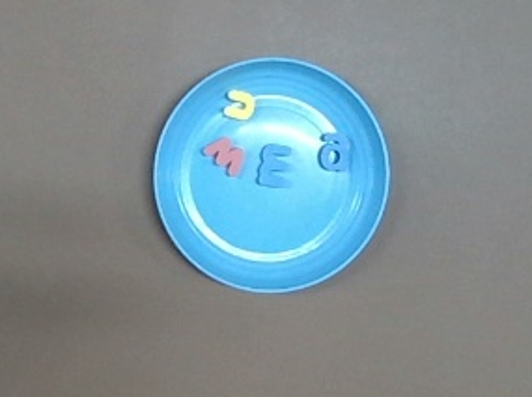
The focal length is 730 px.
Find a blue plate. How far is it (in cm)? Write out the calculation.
Location: (271, 163)
Edge pixels: (154, 175), (389, 175)
Apparent size = 389 - 154 = 235 px
Real size ≈ 19.7 cm
Distance from the camera = focal length × real size / apparent size = 730 × 19.7 / 235 = 61.2 cm
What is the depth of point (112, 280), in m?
0.63
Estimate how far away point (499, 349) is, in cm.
64.2
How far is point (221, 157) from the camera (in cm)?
61.9
